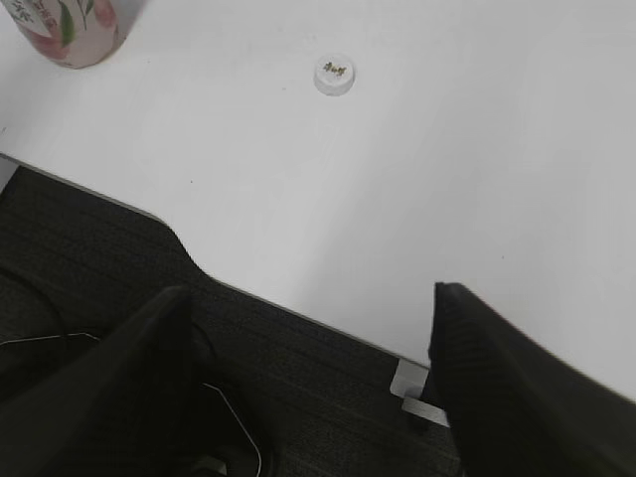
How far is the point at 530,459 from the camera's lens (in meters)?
0.073

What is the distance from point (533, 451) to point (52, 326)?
1.072 meters

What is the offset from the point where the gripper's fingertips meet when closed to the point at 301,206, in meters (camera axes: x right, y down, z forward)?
(-0.012, -0.035, 0.208)

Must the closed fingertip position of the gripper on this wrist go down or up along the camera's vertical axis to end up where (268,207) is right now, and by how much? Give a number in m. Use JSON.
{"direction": "up", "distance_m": 0.034}

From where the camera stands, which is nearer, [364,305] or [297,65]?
[364,305]

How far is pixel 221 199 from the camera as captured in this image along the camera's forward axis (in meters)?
0.330

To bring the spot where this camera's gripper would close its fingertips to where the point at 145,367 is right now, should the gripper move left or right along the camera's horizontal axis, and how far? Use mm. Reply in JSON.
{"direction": "left", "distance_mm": 31}

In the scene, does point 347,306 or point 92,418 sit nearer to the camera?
point 92,418

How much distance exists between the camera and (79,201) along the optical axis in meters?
1.050

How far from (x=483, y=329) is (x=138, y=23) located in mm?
367

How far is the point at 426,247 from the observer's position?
1.054ft

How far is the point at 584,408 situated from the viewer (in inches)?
2.75

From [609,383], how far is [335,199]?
20.3cm

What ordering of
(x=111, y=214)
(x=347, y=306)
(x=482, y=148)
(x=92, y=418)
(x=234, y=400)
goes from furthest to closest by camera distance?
(x=111, y=214) → (x=234, y=400) → (x=482, y=148) → (x=347, y=306) → (x=92, y=418)

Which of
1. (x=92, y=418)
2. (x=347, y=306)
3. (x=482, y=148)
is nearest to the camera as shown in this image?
(x=92, y=418)

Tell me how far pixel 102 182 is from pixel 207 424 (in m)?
0.597

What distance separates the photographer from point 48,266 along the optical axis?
1006 millimetres

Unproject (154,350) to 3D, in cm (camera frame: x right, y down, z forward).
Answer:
(-3.2, 2.5, 9.3)

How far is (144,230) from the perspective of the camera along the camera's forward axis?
103.2 cm

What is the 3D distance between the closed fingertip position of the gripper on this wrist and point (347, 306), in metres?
0.192

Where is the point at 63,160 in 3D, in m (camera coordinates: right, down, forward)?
(-0.177, -0.041, 0.337)

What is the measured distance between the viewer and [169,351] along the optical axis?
0.332ft

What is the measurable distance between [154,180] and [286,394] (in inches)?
27.87

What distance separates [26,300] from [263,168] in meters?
0.872

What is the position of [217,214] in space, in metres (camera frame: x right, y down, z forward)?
(-0.069, -0.004, 0.326)

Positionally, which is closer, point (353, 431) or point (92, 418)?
point (92, 418)

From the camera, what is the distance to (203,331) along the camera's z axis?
0.940m
